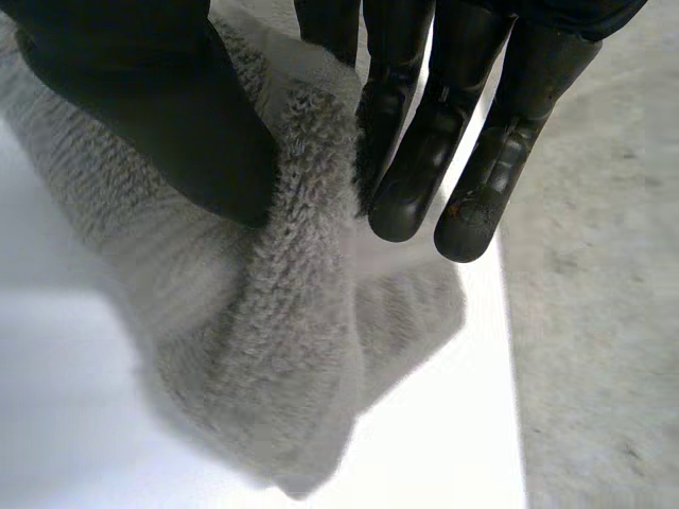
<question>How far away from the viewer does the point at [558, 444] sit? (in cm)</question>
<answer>About 46.3 centimetres</answer>
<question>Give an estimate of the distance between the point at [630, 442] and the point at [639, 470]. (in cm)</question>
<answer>About 2.5 centimetres</answer>
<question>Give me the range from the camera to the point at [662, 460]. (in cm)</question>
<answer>About 40.8 centimetres</answer>
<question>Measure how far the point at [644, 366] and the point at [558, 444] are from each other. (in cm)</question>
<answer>About 12.5 centimetres</answer>
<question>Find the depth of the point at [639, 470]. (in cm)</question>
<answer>About 41.8 centimetres</answer>
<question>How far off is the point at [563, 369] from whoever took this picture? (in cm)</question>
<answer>About 47.2 centimetres</answer>
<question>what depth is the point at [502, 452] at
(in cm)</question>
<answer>About 42.7 centimetres</answer>
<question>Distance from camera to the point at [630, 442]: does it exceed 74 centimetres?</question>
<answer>No</answer>
